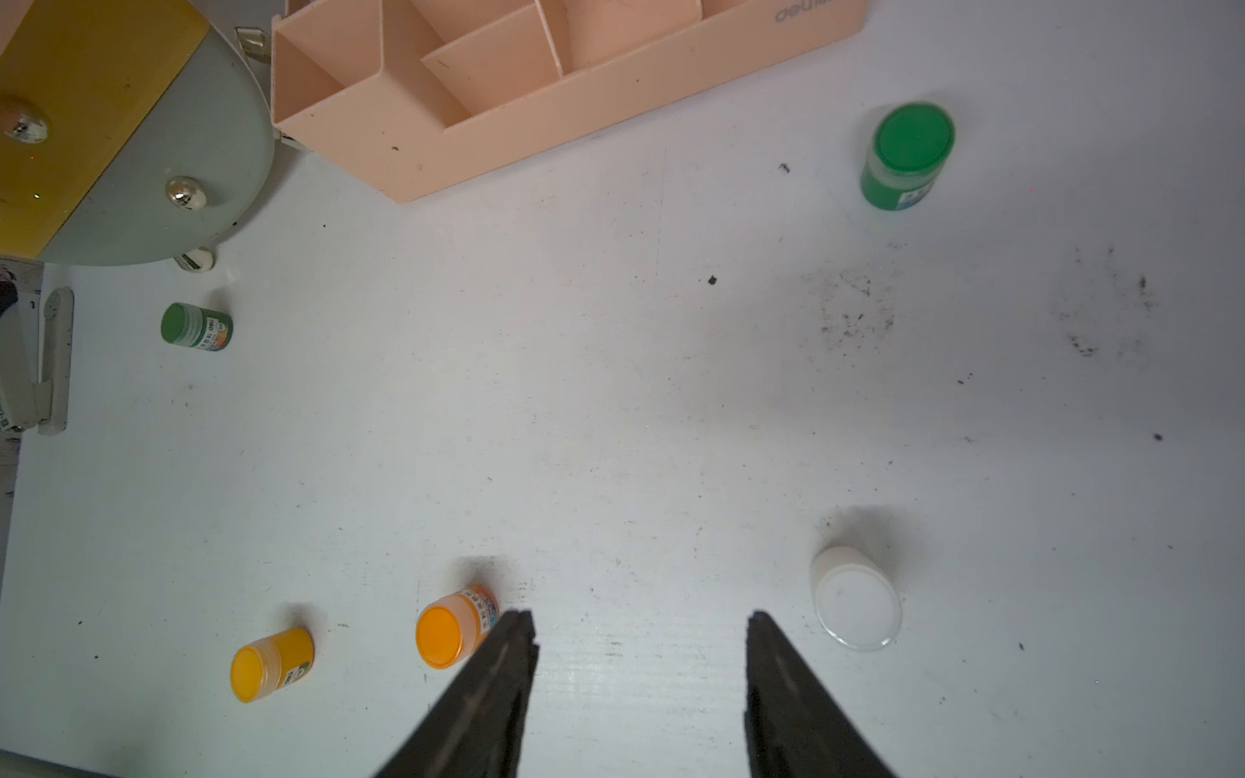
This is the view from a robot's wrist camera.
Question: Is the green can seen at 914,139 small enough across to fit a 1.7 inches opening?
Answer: yes

